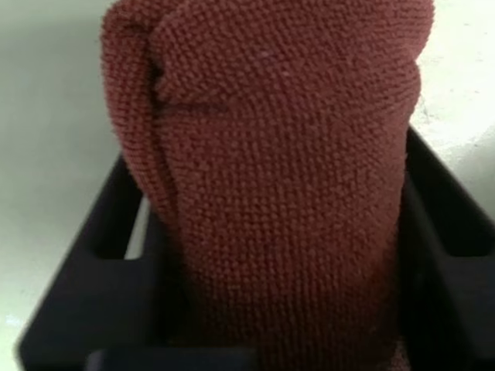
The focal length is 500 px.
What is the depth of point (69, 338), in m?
0.073
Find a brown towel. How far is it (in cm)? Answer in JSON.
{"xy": [274, 111], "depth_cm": 8.3}
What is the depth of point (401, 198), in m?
0.103
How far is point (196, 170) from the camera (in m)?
0.088
